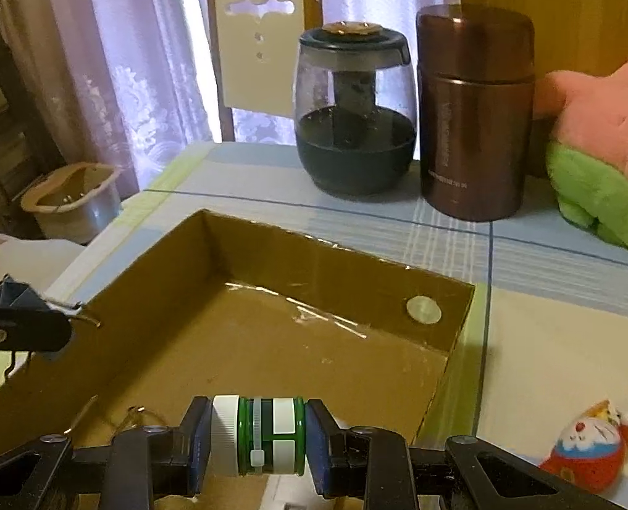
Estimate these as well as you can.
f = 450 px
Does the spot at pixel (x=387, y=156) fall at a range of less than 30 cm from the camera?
no
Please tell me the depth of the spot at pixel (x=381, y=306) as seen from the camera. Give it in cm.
approx. 31.5 cm
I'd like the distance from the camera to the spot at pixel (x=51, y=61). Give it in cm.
approx. 154.8 cm
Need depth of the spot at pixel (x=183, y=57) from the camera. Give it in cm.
approx. 139.3 cm
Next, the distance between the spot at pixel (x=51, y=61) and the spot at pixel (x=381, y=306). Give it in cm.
approx. 185.0 cm
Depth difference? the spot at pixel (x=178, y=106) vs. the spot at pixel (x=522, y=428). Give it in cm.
approx. 126.4 cm
